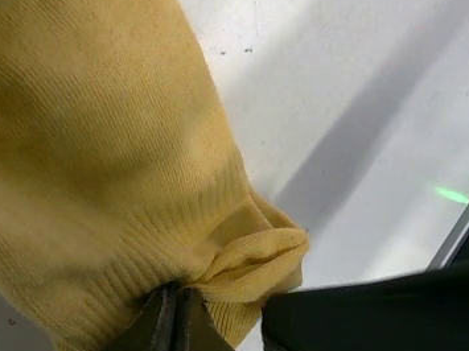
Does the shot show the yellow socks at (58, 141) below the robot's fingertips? no
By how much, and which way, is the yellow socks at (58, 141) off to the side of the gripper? 0.9 in left
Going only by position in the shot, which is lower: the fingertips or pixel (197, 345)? pixel (197, 345)
